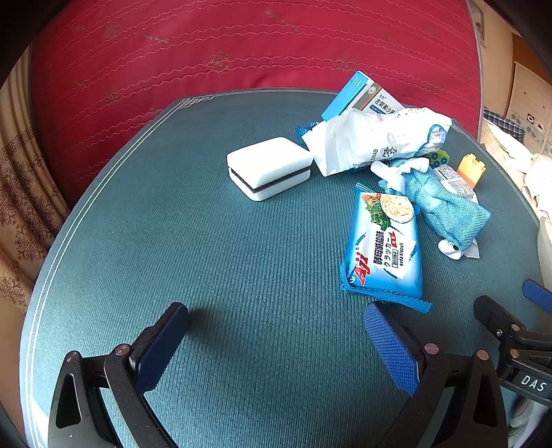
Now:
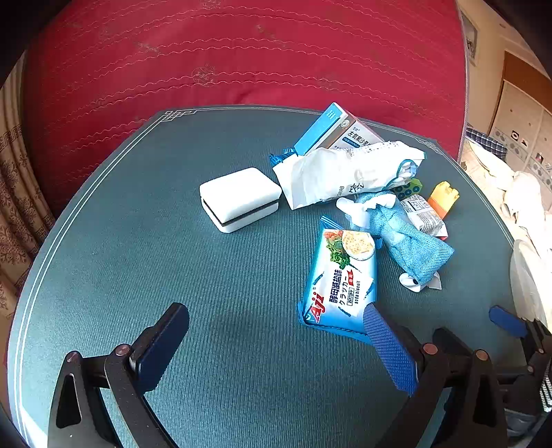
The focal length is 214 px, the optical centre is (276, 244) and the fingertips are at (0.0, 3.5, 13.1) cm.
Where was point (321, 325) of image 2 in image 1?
[367, 288]
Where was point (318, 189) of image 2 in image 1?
[351, 153]
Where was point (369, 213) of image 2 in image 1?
[404, 178]
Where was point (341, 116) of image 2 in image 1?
[367, 83]
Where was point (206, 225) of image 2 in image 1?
[235, 195]
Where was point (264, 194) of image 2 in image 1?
[296, 159]
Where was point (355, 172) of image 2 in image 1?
[387, 135]
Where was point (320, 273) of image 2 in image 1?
[362, 234]
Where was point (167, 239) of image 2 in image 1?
[194, 211]
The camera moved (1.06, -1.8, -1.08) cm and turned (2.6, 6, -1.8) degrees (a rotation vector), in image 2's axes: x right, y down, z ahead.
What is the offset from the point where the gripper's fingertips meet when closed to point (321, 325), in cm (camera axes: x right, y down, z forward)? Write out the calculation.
Same point in image 1: (367, 288)
Lens distortion: too large to triangulate
Depth: about 12.1 cm
Right of the camera: about 2.7 cm
Down from the camera: about 4.9 cm
Offset = (right, down, depth) - fingertips = (2.7, 4.9, 12.1) - (0.0, 3.5, 13.1) = (2.7, 1.4, -1.0) cm
If I closed now, would that point be between the fingertips? maybe
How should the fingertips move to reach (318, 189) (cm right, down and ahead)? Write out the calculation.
Same point in image 1: (351, 153)
Lens distortion: too large to triangulate
Depth: about 16.8 cm
Right of the camera: about 3.4 cm
Down from the camera: about -4.5 cm
Offset = (right, down, depth) - fingertips = (3.4, -4.5, 16.8) - (0.0, 3.5, 13.1) = (3.4, -8.0, 3.7) cm
If I closed now, would that point be between the fingertips? no
